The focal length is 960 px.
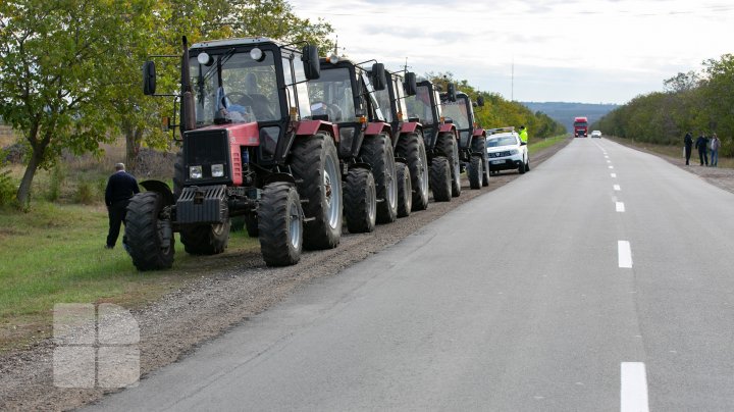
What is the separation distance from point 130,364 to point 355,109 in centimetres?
1038

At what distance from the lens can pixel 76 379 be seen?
257 inches

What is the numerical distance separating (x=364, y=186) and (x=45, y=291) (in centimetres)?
580

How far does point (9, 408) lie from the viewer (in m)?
5.93

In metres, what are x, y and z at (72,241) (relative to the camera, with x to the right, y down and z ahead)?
(-5.85, 0.70, 19.05)

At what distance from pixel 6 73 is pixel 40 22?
1.34 meters

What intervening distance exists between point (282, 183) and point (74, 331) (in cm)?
420

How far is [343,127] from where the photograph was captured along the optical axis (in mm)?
16703

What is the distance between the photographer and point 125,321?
28.5 feet

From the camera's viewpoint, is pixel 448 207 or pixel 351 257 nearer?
pixel 351 257

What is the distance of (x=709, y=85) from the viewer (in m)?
71.7

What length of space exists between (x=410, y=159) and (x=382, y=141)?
2840 mm

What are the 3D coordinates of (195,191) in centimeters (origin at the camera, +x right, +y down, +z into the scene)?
(-205, -18, 1144)

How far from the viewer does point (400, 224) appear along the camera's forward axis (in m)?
17.2

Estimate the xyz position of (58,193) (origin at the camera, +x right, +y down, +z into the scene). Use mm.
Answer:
(-8323, -344, 25828)

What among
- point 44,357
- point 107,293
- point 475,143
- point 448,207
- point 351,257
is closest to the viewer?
point 44,357

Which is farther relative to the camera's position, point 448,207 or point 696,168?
point 696,168

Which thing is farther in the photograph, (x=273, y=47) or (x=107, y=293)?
(x=273, y=47)

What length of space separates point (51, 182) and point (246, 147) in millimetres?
15713

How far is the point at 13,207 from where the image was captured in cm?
2220

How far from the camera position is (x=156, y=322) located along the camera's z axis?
855 cm

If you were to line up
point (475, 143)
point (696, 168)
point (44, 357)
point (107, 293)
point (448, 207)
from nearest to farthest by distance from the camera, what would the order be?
point (44, 357), point (107, 293), point (448, 207), point (475, 143), point (696, 168)

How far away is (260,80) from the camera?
42.2 ft
